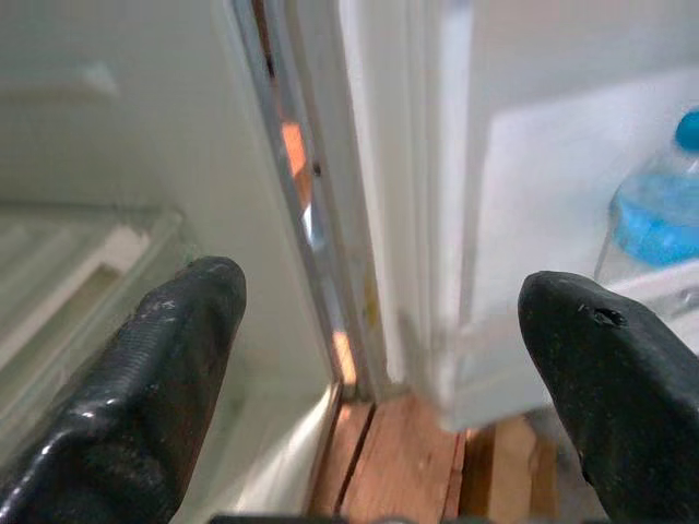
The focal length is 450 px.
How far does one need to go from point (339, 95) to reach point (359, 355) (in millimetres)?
253

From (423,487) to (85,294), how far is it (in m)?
0.355

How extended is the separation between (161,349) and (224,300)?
0.024 meters

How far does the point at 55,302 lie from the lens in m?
0.236

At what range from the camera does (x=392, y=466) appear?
45.1cm

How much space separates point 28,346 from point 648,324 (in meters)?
0.261

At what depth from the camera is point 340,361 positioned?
17.54 inches

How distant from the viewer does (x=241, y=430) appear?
43.0 cm

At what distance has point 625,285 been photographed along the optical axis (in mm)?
319

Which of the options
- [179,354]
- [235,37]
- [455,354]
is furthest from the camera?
[455,354]

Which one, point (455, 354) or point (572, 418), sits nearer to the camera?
point (572, 418)

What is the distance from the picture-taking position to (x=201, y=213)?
0.328m

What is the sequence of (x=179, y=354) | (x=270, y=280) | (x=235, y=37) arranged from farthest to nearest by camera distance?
(x=270, y=280), (x=235, y=37), (x=179, y=354)

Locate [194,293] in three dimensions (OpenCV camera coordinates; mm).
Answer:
(-28, 6, 77)

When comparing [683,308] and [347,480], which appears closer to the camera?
[683,308]

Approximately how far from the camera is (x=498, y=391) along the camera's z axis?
0.340 metres

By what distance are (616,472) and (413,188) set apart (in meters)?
0.179

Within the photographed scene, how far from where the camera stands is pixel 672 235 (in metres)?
0.304

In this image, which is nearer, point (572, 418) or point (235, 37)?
point (572, 418)

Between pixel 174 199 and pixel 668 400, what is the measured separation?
1.059 ft

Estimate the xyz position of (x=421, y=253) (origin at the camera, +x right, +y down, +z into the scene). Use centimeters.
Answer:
(3.9, -0.3, 25.7)

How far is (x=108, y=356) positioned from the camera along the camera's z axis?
0.061 metres

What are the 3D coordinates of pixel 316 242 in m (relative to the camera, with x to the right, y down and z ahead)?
(-0.029, -0.013, 0.341)
